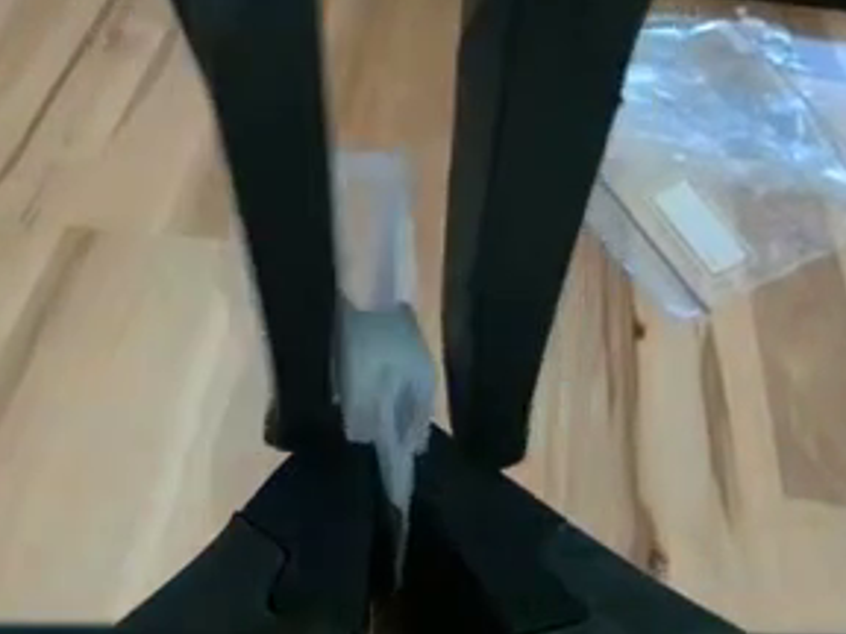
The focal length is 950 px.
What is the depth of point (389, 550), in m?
0.089
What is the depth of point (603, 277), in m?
0.424
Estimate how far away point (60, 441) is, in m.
0.360
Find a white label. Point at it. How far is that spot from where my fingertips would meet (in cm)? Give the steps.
Where the fingertips would meet: at (372, 450), depth ≈ 11.0 cm
White label: at (682, 206), depth ≈ 45.4 cm
Forward = object depth - fingertip depth = 45.4 - 11.0 = 34.4 cm
Right of the fingertips ≈ 18.1 cm
Down from the fingertips ≈ -5.6 cm
Straight-line distance = √(forward² + right² + down²) = √(34.4² + 18.1² + (-5.6)²) = 39.3 cm
